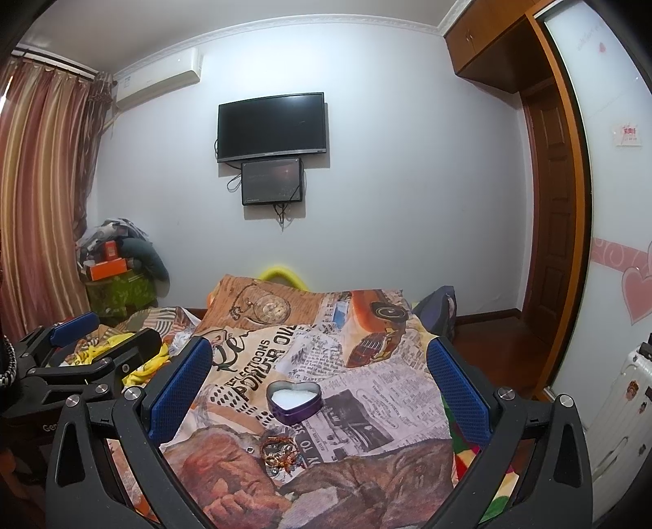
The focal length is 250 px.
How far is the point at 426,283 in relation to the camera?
1.699 metres

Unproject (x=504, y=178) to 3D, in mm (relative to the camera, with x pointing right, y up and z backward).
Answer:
(1467, 714, -1485)

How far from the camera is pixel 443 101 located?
137.3cm

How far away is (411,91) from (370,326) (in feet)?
5.379

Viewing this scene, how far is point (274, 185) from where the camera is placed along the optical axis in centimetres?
149.0

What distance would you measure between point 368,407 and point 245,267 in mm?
1458

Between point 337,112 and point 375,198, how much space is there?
25.50 inches

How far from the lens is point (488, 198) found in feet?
5.025

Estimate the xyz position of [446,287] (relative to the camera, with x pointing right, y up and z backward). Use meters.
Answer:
(0.851, -0.120, -1.508)

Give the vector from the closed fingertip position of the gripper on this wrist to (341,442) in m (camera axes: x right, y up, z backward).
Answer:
(0.033, -0.219, -0.176)

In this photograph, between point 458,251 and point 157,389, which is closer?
point 157,389

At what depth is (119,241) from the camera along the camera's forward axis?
131.0 cm

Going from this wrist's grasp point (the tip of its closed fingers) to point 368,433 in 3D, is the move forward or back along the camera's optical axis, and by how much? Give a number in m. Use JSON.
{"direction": "forward", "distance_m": 0.189}

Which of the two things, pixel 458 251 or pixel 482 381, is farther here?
pixel 458 251

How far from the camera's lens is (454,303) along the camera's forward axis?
145.3cm

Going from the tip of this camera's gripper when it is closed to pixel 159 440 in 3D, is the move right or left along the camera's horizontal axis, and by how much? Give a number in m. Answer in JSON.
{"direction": "left", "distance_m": 0.054}

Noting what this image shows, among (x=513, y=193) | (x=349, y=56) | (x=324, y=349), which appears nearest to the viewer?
(x=324, y=349)

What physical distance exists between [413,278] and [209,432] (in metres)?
1.643

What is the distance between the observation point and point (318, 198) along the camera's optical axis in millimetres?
1578

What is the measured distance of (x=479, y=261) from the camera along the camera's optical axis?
1653mm

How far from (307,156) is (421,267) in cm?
108.9

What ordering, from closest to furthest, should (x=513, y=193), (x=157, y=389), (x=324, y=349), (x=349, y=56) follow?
(x=157, y=389), (x=324, y=349), (x=349, y=56), (x=513, y=193)

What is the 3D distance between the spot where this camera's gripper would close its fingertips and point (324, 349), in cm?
47.4

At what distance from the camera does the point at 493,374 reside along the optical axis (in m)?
1.166

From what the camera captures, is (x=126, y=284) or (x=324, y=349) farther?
(x=126, y=284)

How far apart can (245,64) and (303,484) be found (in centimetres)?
216.0

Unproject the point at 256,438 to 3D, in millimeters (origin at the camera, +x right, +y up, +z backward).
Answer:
(-90, -248, -301)
